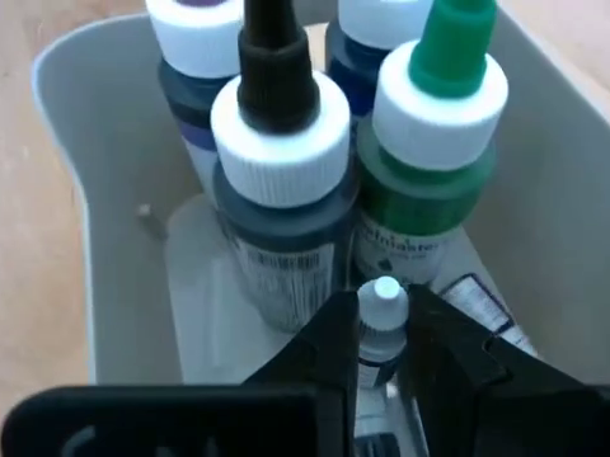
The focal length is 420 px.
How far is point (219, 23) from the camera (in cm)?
8.9
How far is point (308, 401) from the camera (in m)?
0.04
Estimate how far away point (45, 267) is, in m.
0.17
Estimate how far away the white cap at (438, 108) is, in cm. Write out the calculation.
Physical size ≈ 2.4 cm
Edges: (375, 96), (496, 120)
Apparent size = √((496 − 375)² + (120 − 96)²) = 123 px
Distance from the camera = focal length × physical size / apparent size = 420 × 2.4 / 123 = 8.2 cm
